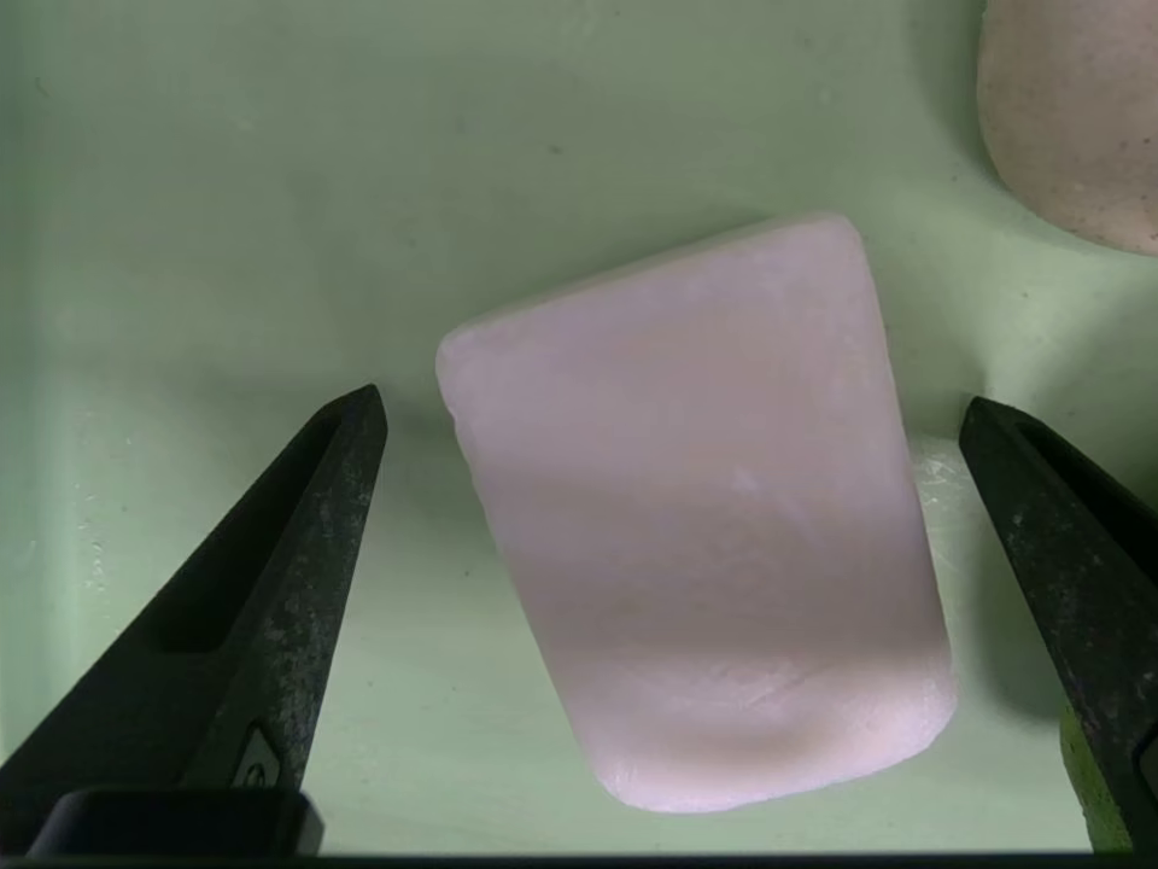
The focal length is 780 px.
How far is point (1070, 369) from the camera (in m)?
0.127
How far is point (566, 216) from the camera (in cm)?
12.1
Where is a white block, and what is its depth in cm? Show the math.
Location: (673, 396)
Edge pixels: (516, 585), (909, 472)
Apparent size = √((909 - 516)² + (585 - 472)²) = 409 px
True size ≈ 5.7 cm
Distance from the camera = focal length · true size / apparent size = 780 · 5.7 / 409 = 10.9 cm
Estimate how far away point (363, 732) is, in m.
0.152
